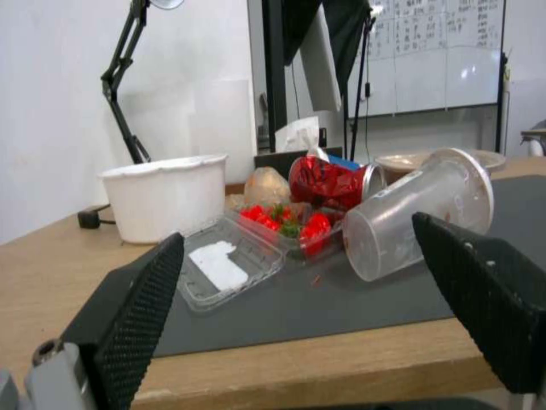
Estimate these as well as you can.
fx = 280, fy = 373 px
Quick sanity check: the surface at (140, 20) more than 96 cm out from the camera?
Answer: No
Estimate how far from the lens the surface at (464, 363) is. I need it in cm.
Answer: About 18 cm
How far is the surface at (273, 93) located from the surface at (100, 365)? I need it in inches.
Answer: About 36 in
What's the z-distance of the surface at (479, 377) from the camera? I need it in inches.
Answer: About 7 in
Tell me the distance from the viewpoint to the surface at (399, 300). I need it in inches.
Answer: About 10 in
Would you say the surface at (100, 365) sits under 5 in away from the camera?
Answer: Yes
